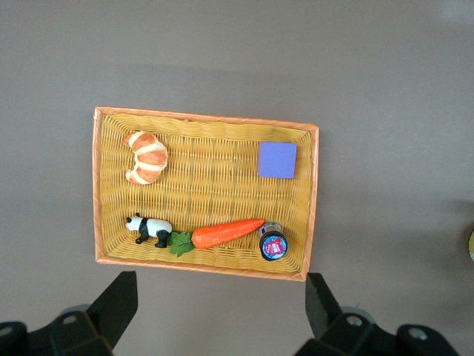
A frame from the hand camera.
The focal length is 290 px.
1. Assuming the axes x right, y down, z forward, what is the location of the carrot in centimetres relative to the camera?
(-5.9, 10.6, 54.5)
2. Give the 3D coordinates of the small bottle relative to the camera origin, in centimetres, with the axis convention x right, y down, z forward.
(6.0, 10.9, 49.1)
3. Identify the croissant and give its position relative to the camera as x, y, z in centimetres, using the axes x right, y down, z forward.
(-15.9, -5.1, 51.3)
